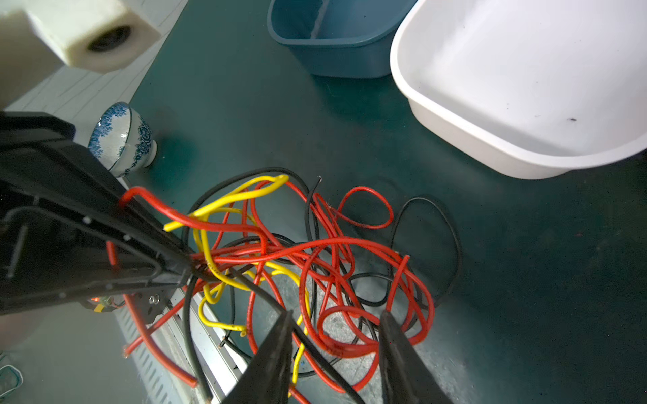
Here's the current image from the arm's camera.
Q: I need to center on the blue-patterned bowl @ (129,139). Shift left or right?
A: left
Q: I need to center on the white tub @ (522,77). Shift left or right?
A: right
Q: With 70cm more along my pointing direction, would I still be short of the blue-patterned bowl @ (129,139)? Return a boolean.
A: False
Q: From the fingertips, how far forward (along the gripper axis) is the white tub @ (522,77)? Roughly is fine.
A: Roughly 15cm ahead of the tips.
